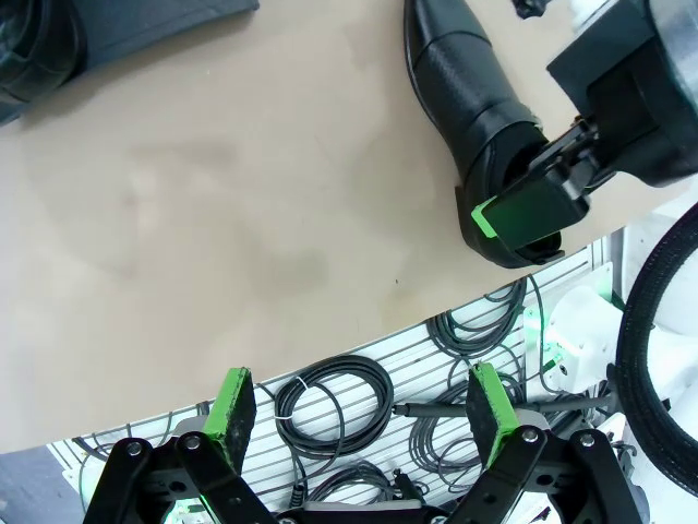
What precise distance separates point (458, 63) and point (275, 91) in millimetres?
150

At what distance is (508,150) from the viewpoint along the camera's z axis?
0.875ft

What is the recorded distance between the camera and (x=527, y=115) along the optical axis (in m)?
0.27

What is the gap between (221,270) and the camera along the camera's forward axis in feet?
1.07

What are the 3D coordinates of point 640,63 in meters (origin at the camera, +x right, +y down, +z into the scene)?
(0.120, -0.083, 0.113)

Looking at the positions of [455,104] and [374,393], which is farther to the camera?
[374,393]

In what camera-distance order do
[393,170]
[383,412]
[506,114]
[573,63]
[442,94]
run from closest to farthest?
[573,63] → [506,114] → [442,94] → [393,170] → [383,412]

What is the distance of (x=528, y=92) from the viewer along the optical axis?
1.170 ft

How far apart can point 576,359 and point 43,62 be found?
0.73 metres

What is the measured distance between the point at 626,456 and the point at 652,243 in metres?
1.17

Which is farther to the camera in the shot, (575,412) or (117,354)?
(575,412)

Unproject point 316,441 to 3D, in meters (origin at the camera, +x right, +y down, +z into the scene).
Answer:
(-0.048, 0.269, 0.567)

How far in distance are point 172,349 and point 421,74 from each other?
325 millimetres

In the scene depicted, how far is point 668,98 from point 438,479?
74.0 cm

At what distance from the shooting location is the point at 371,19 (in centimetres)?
29.9

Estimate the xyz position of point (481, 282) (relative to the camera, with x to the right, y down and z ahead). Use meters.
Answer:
(0.142, 0.016, 0.403)

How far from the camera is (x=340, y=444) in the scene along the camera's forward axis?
1.842 feet

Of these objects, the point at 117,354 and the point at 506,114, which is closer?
the point at 506,114

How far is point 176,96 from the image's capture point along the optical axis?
0.28 meters

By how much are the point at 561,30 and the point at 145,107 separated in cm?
43.8

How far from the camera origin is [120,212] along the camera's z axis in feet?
0.95

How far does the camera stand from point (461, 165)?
302mm

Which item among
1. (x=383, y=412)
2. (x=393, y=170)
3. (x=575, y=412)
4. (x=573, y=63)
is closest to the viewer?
(x=573, y=63)
